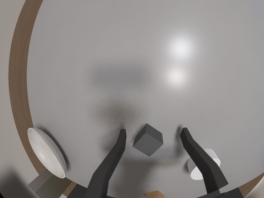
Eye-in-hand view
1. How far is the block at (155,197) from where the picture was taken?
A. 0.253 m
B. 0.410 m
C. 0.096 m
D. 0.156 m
D.
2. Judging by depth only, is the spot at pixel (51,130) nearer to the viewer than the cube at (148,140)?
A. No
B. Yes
A.
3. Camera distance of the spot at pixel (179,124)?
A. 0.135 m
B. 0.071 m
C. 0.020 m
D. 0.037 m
A.
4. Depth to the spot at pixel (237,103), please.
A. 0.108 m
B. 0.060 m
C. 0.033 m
A.
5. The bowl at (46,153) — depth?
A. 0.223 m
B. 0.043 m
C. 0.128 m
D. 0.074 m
A.
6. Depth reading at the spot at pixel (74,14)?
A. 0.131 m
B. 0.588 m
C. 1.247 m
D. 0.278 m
A.
